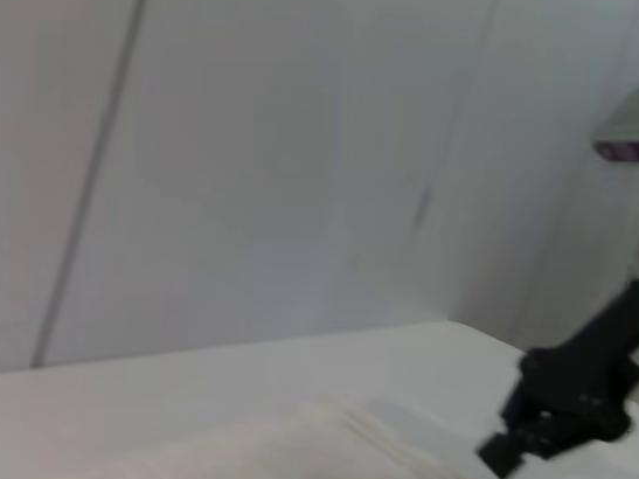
Prompt: Length of the straight line joining pixel 243,442 and pixel 207,470? In inches, please.
Response: 1.8 in

Prompt: What's the distance to pixel 206,471 from the camera position? In inches, please.
Response: 16.3 in

Prompt: What depth does the camera see pixel 387,471 at? In inches, please.
Response: 18.6 in

Prompt: Can you tell me which is farther away, pixel 279,423 or pixel 104,453?
Response: pixel 279,423

Prompt: Identify the one closer to the camera: pixel 243,442 or pixel 136,348.
Response: pixel 243,442

Prompt: Quick one: depth of pixel 207,470? In inches, please.
Response: 16.4 in

